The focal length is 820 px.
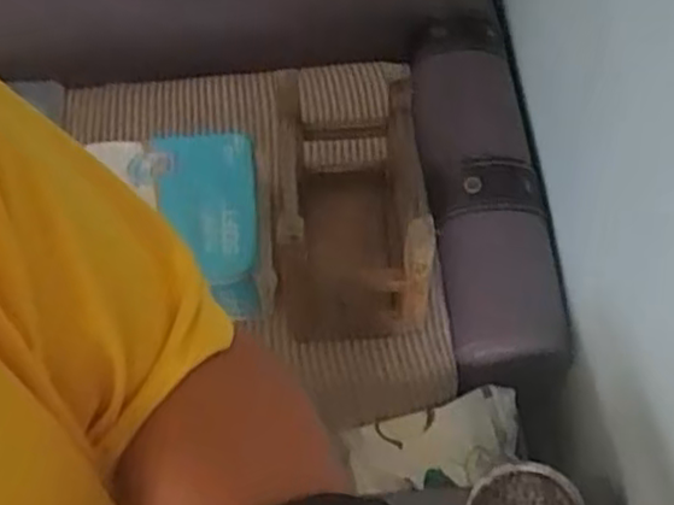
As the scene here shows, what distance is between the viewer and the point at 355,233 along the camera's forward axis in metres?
1.281

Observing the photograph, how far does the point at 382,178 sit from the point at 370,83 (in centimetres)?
28.9

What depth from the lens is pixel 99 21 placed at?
1741 mm

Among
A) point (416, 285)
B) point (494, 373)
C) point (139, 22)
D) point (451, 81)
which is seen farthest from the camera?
point (139, 22)

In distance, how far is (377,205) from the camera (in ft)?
4.162

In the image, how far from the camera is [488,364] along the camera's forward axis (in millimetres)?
1165

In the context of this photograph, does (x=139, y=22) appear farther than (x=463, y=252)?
Yes

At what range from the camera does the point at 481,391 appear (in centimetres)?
119.2

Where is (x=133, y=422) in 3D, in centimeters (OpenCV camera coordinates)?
(-8.5, 7.1, 34.2)

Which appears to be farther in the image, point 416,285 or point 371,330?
point 371,330

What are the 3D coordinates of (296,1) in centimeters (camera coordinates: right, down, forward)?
(-7.7, -47.8, 159.0)

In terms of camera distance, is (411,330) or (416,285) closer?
(416,285)

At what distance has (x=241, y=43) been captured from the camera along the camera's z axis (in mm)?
1667

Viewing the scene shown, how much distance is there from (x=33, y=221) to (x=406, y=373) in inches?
36.56

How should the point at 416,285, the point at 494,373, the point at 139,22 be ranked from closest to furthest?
the point at 416,285 < the point at 494,373 < the point at 139,22

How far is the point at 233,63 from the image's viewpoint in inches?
66.80

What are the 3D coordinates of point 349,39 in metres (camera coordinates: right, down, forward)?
(0.024, -0.398, 1.549)

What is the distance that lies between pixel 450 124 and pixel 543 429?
607 mm

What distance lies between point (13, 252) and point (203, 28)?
147.5 cm

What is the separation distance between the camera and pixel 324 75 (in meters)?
1.538

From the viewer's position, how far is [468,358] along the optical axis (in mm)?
1164

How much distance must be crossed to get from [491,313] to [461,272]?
0.273 feet

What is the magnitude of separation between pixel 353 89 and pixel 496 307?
0.533 metres
